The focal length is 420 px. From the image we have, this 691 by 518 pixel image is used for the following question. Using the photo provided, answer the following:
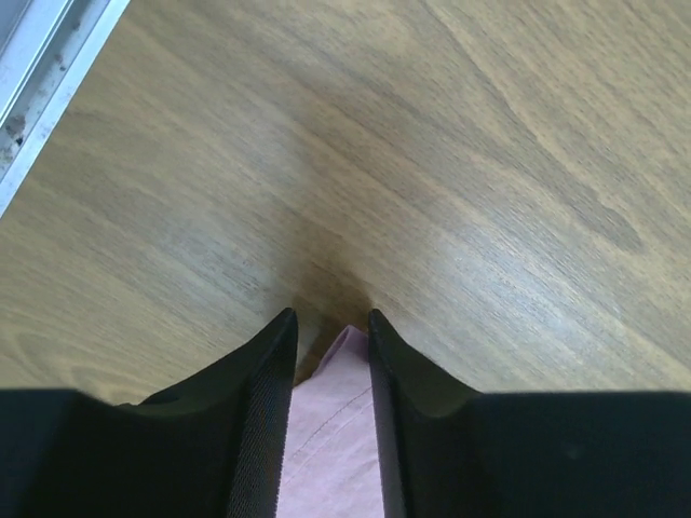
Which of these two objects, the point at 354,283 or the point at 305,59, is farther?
the point at 354,283

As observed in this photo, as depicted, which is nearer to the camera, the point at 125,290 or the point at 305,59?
the point at 305,59

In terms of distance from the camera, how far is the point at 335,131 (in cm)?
13.3

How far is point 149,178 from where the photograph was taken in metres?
0.14

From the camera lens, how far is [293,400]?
0.16 metres

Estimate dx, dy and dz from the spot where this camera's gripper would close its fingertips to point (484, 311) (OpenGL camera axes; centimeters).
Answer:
(5.6, 0.2, -0.4)

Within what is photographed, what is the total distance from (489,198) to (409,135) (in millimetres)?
34

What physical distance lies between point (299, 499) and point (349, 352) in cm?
7.3

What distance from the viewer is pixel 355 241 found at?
0.474 ft

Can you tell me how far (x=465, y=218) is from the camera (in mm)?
143

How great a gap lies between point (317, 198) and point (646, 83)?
109 millimetres

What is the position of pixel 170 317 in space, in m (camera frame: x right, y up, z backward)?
(-0.064, -0.019, -0.152)

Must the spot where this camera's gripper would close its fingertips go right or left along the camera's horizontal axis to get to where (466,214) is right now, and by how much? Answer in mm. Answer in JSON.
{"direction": "right", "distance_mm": 46}

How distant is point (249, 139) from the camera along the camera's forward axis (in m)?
0.13

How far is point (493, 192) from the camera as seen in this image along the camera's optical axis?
14.0 cm

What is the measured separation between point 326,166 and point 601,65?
0.297 feet

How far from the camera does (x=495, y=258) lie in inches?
5.79

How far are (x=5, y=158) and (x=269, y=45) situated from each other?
0.10m

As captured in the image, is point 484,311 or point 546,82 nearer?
point 546,82

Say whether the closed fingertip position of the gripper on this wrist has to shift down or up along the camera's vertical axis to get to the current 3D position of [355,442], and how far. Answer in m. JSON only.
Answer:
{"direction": "down", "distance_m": 0.053}

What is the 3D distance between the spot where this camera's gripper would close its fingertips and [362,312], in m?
0.01

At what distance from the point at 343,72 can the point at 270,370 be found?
0.296ft

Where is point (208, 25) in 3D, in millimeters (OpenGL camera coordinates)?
(-41, 71, -124)

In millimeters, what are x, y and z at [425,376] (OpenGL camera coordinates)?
(16, -23, -86)

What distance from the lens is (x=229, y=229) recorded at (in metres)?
0.14
